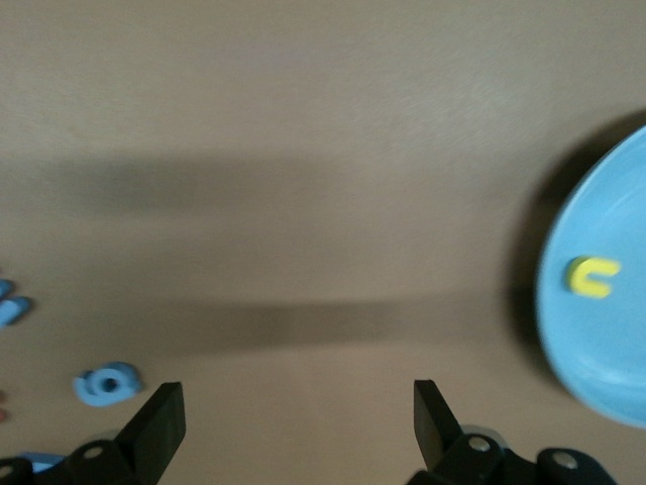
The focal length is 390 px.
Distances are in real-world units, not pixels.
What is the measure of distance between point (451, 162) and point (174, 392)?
182 millimetres

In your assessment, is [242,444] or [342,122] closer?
[342,122]

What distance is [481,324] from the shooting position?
24.8cm

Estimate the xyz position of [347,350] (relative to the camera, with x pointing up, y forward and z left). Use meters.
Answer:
(-0.067, 0.248, -0.014)

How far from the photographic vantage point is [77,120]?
0.21 m

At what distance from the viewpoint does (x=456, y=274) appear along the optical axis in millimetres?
239

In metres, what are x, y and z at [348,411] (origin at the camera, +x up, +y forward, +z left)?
(-0.112, 0.259, -0.016)

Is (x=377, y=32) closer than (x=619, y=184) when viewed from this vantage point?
Yes

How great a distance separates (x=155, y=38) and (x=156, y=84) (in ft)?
0.07

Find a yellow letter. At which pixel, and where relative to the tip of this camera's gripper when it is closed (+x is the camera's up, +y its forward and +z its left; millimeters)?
(578,277), offset (40, 69, -163)

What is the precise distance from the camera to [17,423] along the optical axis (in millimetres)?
251

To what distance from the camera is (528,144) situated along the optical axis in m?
0.22

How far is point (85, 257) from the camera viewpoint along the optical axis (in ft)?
0.74

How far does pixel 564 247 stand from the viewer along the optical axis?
23.2 centimetres

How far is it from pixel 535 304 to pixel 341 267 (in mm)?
126

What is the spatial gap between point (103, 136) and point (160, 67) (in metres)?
0.05

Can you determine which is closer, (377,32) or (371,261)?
(377,32)

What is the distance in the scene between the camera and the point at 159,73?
205 millimetres
